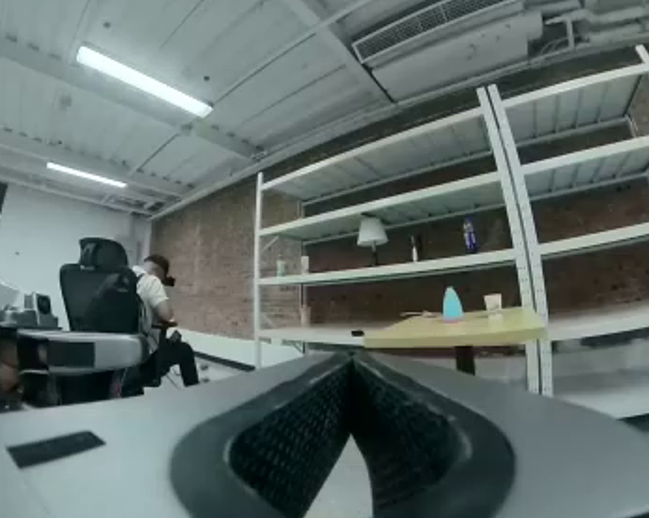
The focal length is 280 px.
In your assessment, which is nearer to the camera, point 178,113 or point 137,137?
point 178,113

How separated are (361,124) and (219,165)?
2.516m

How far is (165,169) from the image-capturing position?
413.4 cm

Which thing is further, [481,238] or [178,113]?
[178,113]

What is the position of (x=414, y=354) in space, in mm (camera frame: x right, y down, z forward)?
(720, 800, 2243)

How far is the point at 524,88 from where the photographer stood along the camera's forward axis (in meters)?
1.669

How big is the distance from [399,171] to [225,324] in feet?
9.476

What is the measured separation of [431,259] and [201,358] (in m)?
3.461

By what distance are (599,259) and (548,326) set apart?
71.1 cm

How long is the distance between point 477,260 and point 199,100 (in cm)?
243.8

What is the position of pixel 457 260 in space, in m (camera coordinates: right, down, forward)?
(0.685, 0.024, 1.378)

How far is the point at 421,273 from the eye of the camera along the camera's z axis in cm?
214.3

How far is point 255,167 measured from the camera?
3511 mm

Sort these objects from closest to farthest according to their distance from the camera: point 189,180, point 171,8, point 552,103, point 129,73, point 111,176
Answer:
point 552,103
point 171,8
point 129,73
point 111,176
point 189,180

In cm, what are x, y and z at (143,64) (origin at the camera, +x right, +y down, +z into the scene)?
(-168.0, -165.4, 195.8)

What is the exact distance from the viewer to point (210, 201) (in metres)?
4.247

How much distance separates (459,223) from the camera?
1.979 meters

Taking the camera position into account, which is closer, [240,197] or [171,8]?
[171,8]

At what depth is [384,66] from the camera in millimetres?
1818

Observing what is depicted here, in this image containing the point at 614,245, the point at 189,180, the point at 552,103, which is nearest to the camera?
the point at 552,103

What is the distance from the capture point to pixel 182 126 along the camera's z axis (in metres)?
2.793

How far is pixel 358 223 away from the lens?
2138 mm

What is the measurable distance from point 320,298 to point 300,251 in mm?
522
